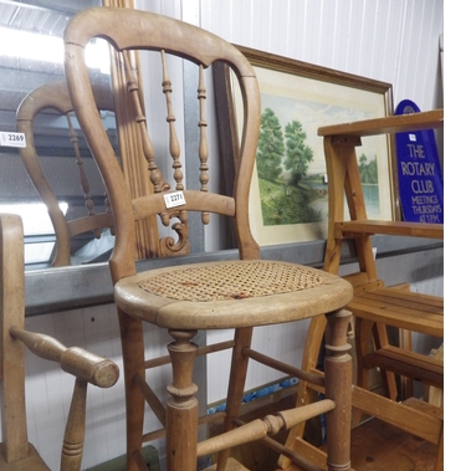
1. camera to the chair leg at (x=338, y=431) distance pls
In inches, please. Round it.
36 inches
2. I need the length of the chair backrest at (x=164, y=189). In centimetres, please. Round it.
44 centimetres
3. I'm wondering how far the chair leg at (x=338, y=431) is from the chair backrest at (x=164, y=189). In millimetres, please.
495 millimetres
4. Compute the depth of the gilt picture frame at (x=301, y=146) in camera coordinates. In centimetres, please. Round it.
137 centimetres
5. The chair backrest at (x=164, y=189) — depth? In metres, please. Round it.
0.99 metres
